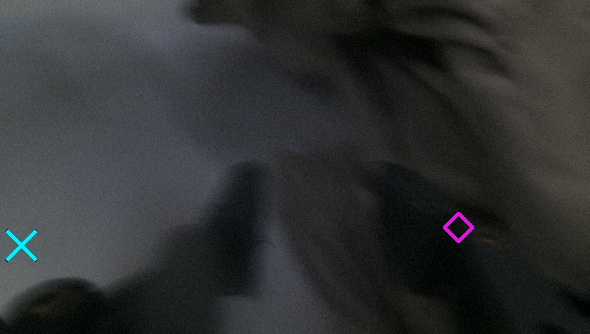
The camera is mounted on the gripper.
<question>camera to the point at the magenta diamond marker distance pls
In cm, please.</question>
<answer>7 cm</answer>
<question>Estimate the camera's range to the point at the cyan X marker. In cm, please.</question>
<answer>12 cm</answer>
